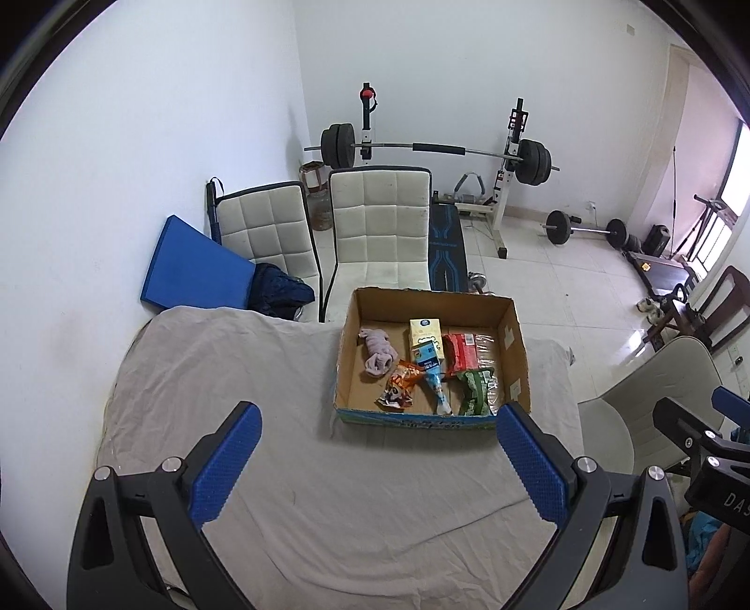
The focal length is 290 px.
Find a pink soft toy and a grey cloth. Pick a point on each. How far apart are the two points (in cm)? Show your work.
Pink soft toy: pixel (377, 353), depth ≈ 54.8 cm
Grey cloth: pixel (234, 375), depth ≈ 56.8 cm
Offset across the image ≈ 31.7 cm
Depth offset = 56.8 - 54.8 = 2.0 cm
Straight-line distance = sqrt(offset across the image^2 + depth offset^2) = sqrt(31.7^2 + 2.0^2) = 31.8 cm
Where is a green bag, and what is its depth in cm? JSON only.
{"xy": [475, 383], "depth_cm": 49.5}
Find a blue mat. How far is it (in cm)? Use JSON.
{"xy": [197, 264], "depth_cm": 78.5}
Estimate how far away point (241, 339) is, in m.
0.622
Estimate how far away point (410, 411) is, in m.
0.524
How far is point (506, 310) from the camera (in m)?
0.565
